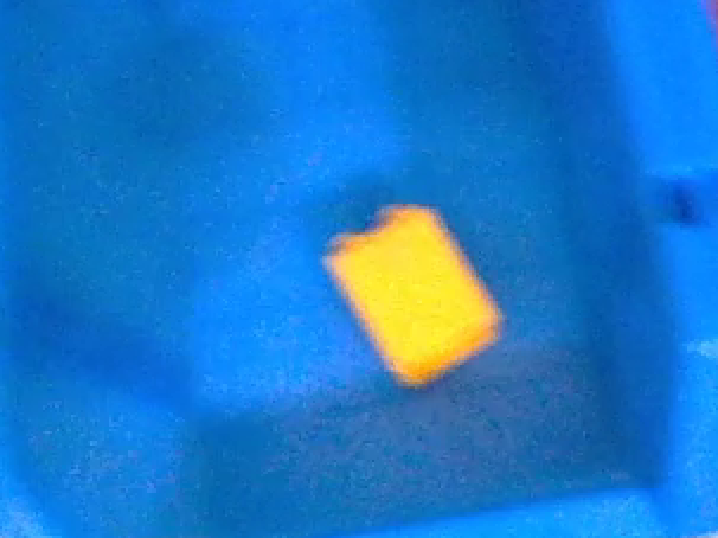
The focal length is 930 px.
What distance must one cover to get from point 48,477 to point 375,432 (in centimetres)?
10.7

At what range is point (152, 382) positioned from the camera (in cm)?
26.5

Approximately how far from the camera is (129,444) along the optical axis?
0.796 ft

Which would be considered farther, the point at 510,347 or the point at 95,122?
the point at 510,347

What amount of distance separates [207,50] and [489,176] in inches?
4.24

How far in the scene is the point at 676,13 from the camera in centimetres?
18.7

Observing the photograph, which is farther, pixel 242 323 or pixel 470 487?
pixel 242 323

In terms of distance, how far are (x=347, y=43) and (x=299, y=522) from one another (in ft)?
0.519

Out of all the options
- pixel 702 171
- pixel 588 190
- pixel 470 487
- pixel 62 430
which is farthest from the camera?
pixel 470 487

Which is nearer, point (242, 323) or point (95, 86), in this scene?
point (95, 86)

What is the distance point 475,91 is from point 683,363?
160 mm

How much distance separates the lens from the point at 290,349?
293mm

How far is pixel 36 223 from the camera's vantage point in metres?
0.217

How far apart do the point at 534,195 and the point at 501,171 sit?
0.014m

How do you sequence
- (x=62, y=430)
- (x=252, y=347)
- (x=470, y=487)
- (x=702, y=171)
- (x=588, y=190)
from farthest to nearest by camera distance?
(x=252, y=347) → (x=470, y=487) → (x=588, y=190) → (x=62, y=430) → (x=702, y=171)

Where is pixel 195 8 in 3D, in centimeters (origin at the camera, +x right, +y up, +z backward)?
(-5.6, 9.1, -33.0)

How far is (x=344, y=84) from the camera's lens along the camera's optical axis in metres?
0.315

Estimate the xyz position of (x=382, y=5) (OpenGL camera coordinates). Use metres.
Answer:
(0.009, 0.091, -0.321)

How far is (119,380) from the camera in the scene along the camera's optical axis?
9.63 inches

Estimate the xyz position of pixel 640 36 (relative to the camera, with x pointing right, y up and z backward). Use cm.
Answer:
(5.9, 4.9, -18.6)

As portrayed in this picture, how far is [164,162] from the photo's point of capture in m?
0.304

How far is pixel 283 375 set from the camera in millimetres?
291
